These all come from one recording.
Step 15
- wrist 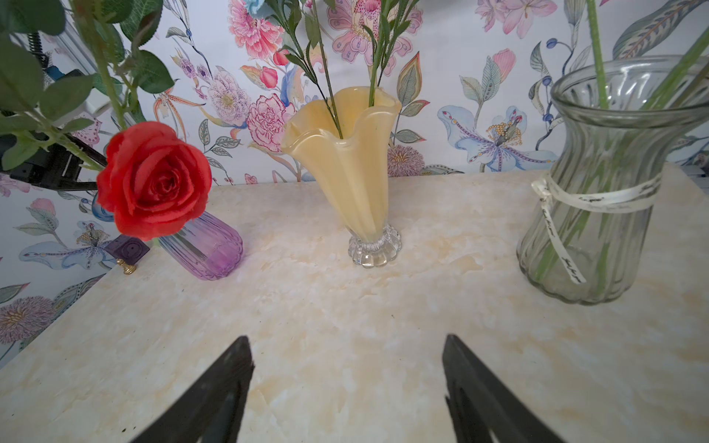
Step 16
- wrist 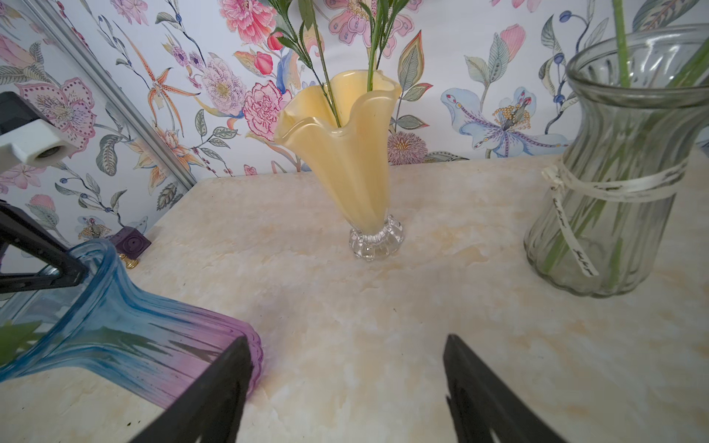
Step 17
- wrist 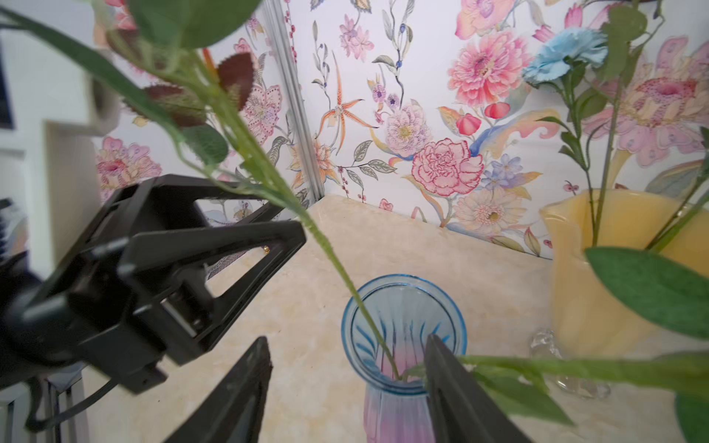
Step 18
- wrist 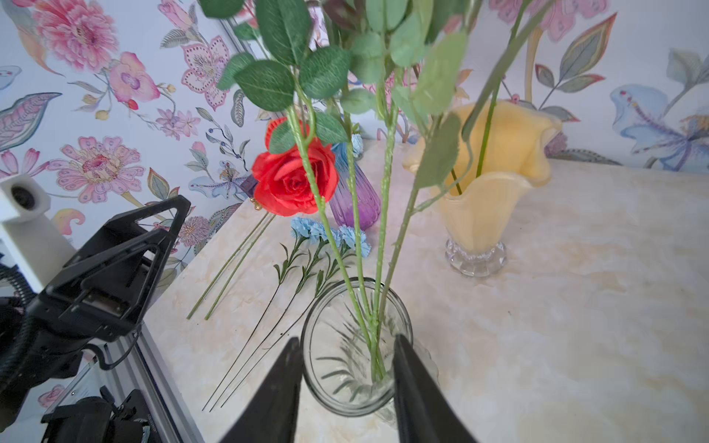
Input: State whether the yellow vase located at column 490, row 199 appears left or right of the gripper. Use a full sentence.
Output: In the photo, the yellow vase located at column 490, row 199 is found to the right of the gripper.
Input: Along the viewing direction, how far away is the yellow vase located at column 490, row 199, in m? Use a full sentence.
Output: The distance from the camera to the yellow vase located at column 490, row 199 is 0.253 metres.
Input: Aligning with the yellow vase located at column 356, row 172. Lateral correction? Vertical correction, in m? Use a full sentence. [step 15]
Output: The end effector points straight at the yellow vase located at column 356, row 172 after shifting 0.009 metres to the right and 0.002 metres up.
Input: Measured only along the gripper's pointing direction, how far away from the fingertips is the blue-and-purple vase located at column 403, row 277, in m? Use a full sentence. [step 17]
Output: Depth-wise, along the approach, the blue-and-purple vase located at column 403, row 277 lies in front of the fingers by 0.122 metres.
